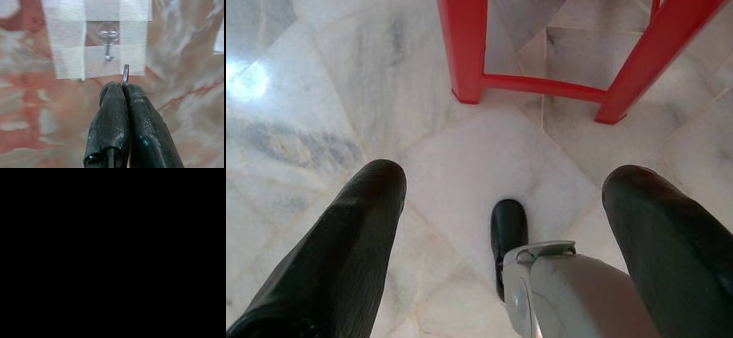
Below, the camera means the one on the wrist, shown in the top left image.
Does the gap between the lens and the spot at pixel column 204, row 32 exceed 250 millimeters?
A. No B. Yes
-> A
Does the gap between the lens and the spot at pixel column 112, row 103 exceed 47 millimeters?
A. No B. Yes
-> B
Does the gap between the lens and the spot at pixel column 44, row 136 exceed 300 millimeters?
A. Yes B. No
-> B
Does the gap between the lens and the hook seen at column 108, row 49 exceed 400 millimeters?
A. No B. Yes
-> A
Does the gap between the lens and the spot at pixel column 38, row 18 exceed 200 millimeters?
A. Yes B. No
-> B
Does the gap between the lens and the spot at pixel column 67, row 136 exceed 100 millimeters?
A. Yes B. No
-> A
